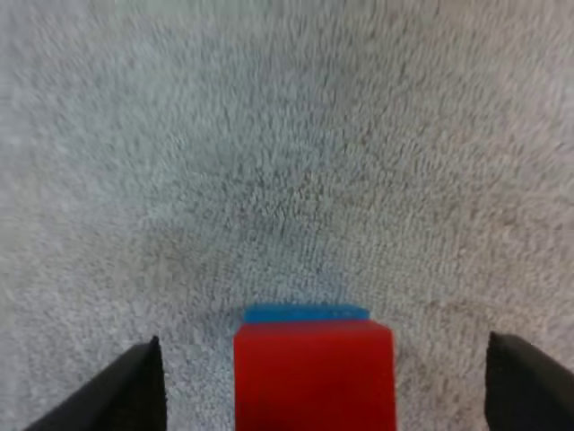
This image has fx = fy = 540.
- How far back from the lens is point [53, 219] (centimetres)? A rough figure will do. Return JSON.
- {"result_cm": 21}
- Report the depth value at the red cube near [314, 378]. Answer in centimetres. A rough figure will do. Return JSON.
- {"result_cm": 14}
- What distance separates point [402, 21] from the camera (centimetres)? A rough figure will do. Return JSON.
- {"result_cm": 22}
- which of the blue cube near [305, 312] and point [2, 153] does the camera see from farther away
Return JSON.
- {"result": "point [2, 153]"}
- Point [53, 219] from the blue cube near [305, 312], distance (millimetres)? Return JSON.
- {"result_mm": 105}
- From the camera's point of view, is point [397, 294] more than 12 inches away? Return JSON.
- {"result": false}
